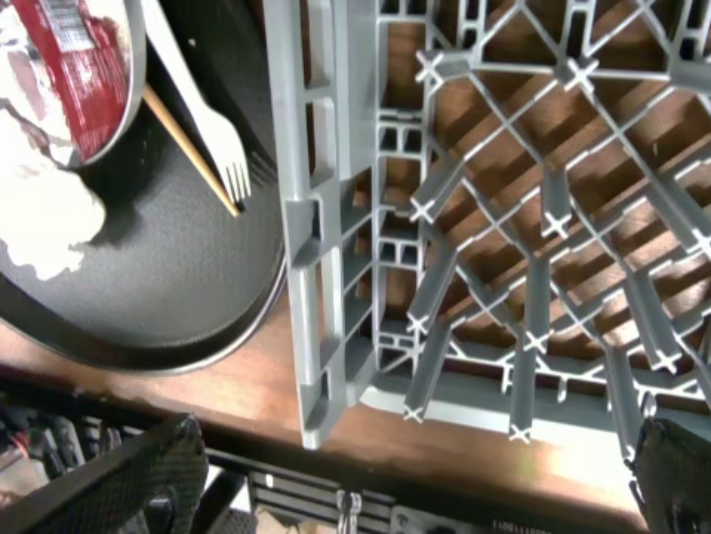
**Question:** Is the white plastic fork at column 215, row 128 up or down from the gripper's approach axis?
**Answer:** up

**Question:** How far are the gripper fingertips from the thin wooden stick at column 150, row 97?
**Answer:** roughly 29.8 cm

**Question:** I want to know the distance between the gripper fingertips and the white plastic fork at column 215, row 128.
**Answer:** roughly 26.4 cm

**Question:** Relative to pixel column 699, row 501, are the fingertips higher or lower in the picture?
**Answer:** higher

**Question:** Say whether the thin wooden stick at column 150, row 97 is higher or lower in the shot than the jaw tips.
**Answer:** higher

